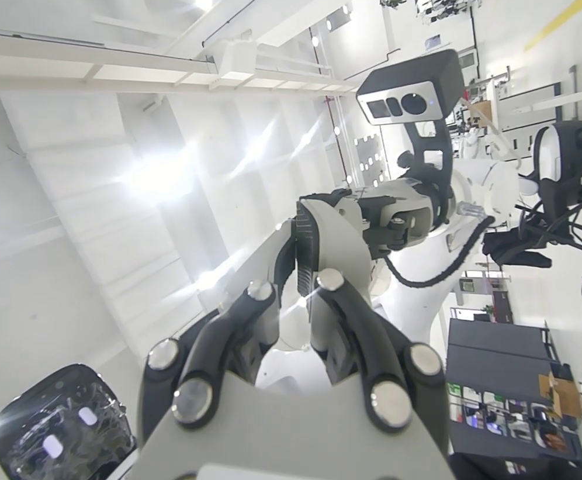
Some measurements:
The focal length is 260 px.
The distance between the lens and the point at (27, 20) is 8.4 feet.
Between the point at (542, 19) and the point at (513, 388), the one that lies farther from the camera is the point at (513, 388).
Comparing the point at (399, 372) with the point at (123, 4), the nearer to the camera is the point at (399, 372).
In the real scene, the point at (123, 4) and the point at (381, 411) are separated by 16.8 feet, point to point.
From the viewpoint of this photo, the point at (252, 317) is 0.3 feet away.
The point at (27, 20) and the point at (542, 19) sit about 17.8 feet from each other.
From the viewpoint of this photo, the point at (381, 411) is 0.2 feet away.
